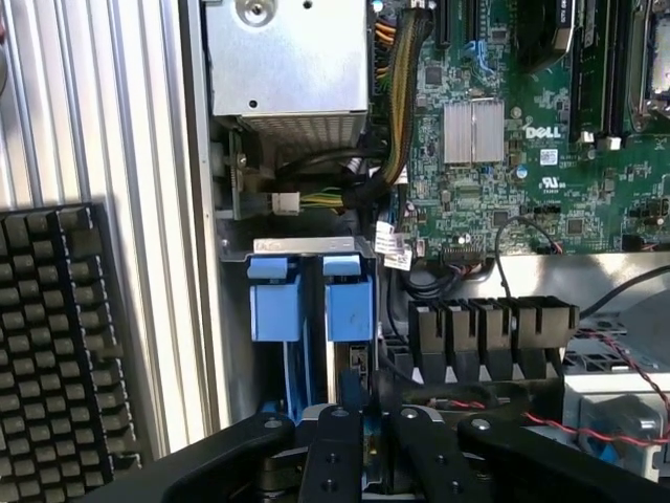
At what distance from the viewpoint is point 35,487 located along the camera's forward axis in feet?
1.128

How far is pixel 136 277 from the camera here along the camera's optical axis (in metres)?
0.350

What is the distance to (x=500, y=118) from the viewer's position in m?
0.298

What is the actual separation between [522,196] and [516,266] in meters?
0.057

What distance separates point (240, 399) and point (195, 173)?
0.371 feet

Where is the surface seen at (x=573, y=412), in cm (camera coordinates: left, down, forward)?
(-14.8, 9.7, 25.3)

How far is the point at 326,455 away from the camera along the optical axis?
85 mm

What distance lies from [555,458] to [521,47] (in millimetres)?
275

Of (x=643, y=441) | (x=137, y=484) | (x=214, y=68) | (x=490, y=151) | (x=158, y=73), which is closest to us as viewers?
(x=137, y=484)

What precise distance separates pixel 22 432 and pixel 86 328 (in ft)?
0.357

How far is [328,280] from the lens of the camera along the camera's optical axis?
0.187 meters

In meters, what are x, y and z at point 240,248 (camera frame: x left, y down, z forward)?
(0.043, -0.003, 0.189)

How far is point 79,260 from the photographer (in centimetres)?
31.6

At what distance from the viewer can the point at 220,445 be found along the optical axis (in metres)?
0.091

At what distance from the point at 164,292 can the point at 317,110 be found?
25.0 centimetres

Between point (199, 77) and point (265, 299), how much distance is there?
0.313 feet

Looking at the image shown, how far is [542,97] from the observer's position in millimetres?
304

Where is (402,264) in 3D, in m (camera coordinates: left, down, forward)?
(-0.044, 0.005, 0.266)

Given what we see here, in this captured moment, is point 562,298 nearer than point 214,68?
No

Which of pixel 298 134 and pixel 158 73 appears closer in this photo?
pixel 298 134

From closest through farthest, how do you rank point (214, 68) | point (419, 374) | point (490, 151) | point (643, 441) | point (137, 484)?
1. point (137, 484)
2. point (214, 68)
3. point (643, 441)
4. point (419, 374)
5. point (490, 151)

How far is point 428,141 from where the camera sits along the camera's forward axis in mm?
309

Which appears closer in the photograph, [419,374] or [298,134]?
[298,134]
